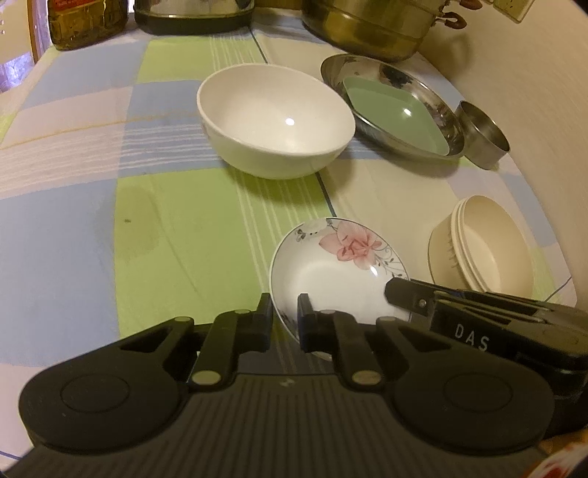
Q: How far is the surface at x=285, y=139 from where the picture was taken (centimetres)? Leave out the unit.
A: 23.7
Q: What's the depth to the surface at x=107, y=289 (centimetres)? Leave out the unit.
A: 15.3
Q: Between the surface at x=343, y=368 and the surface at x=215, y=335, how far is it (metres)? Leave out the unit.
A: 0.042
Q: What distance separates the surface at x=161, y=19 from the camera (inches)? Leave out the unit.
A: 11.7
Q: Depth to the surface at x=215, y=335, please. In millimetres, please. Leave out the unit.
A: 82
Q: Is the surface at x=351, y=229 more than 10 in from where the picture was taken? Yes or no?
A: no
